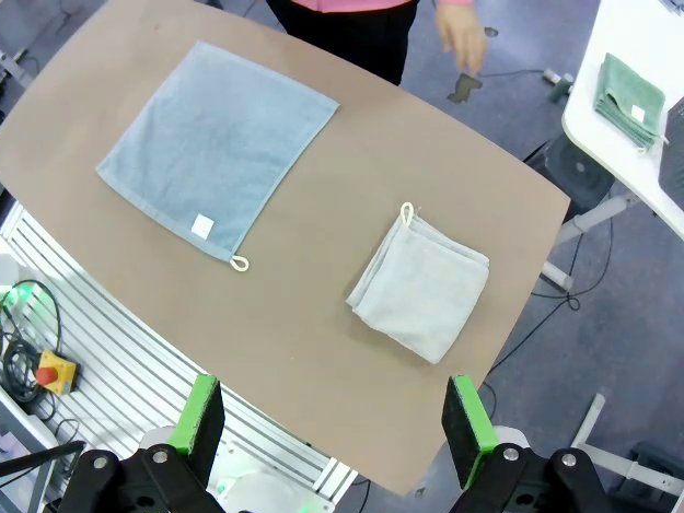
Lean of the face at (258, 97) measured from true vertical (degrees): 89
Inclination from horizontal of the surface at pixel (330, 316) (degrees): 0
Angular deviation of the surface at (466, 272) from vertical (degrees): 84
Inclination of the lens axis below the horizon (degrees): 78
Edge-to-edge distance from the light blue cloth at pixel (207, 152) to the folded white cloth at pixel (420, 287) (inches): 7.6
